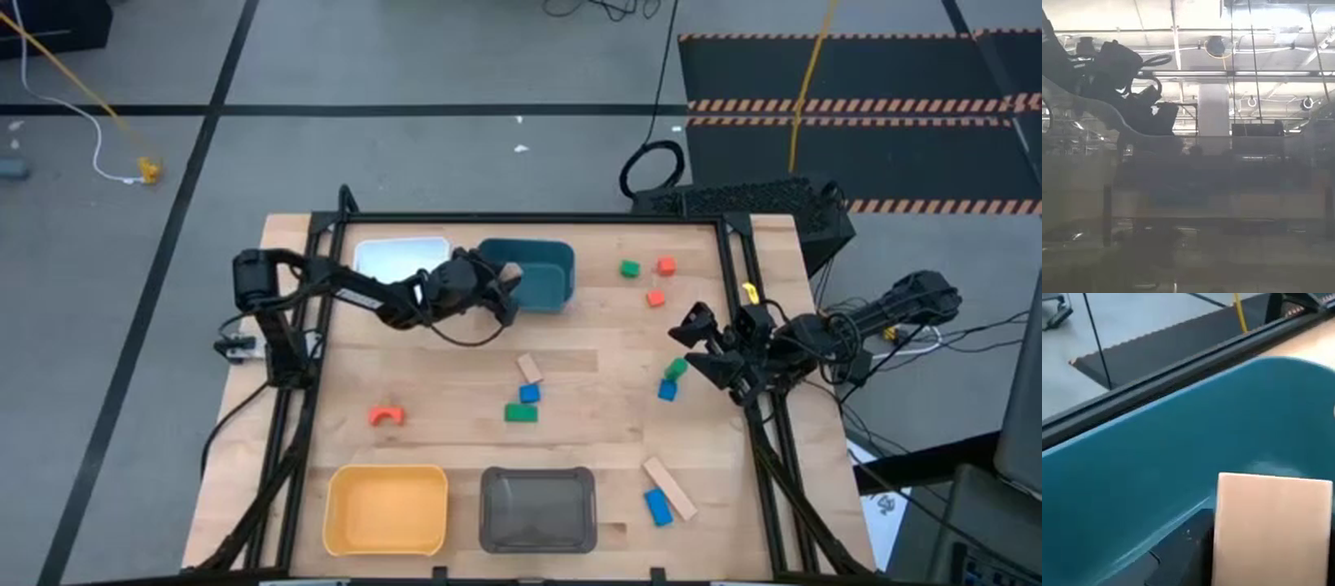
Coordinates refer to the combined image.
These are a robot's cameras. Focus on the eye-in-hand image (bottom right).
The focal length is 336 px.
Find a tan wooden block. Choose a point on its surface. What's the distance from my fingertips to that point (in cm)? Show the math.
Where the fingertips would meet: at (1259, 529), depth ≈ 11.0 cm
Tan wooden block: at (1272, 544), depth ≈ 8.6 cm
Ahead = object depth - fingertip depth = 8.6 - 11.0 = -2.4 cm
Right of the fingertips ≈ 0.1 cm
Down from the fingertips ≈ 0.0 cm
Total distance = √(ahead² + right² + down²) = √((-2.4)² + 0.1² + 0.0²) = 2.4 cm
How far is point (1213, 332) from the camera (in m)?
2.50
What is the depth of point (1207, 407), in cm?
18.7
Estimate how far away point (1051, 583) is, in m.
0.15
